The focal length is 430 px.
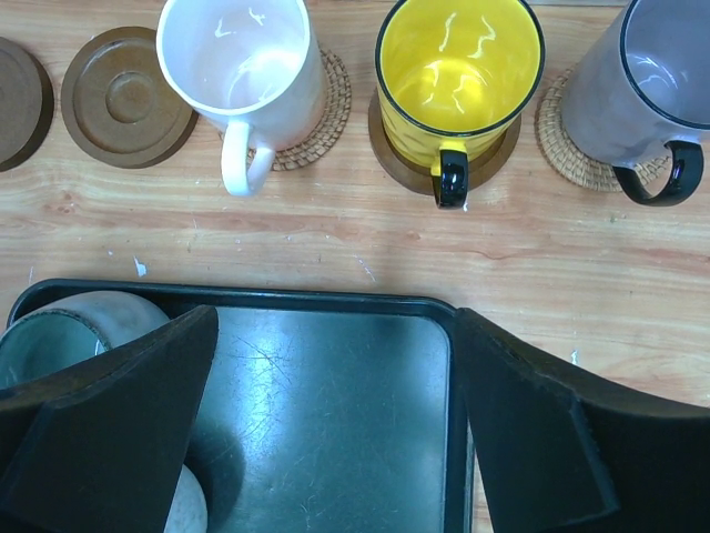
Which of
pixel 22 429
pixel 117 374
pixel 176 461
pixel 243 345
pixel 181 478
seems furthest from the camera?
pixel 243 345

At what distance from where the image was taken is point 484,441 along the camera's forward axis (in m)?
0.117

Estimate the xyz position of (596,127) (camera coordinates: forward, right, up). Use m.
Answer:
(0.263, 0.150, 0.084)

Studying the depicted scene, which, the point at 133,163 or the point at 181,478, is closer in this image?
the point at 181,478

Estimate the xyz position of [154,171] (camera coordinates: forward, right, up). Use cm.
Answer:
(33.7, -15.5, 7.2)

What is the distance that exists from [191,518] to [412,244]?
0.236 metres

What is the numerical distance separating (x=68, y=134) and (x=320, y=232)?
221 millimetres

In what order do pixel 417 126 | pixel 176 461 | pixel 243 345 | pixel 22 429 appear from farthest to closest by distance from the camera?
pixel 243 345 > pixel 417 126 > pixel 176 461 > pixel 22 429

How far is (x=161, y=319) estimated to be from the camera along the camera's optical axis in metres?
0.296

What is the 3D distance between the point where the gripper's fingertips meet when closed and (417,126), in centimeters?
12.8

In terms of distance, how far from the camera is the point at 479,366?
0.396 feet

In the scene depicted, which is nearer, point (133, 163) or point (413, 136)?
point (413, 136)

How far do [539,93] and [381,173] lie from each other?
0.130m

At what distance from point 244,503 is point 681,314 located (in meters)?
0.344

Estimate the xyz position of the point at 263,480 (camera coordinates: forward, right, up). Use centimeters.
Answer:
(31.9, -6.6, -16.1)

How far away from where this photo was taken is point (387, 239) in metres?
0.320

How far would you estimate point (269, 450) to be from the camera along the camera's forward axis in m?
0.320

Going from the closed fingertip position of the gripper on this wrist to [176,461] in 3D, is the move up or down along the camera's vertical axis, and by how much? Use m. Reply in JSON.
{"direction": "down", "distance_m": 0.034}

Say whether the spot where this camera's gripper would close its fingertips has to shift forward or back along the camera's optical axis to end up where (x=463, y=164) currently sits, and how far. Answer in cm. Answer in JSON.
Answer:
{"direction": "forward", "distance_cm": 8.3}

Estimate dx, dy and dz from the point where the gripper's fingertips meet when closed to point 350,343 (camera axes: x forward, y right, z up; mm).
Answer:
(169, 5, -39)

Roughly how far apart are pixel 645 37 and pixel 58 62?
0.432 metres

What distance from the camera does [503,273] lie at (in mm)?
312

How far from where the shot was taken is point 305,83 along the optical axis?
9.80 inches

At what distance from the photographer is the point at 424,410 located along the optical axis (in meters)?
0.311

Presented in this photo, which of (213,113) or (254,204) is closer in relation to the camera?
(213,113)

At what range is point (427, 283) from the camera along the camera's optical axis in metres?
0.316
